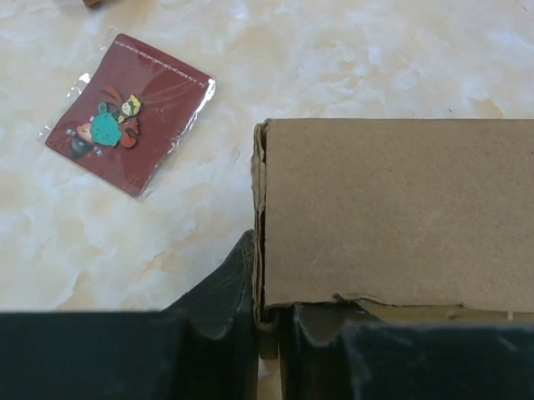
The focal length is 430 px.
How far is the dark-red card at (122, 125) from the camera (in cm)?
21.2
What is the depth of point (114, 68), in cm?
21.6
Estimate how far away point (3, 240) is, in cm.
19.3
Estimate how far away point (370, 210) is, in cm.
9.3
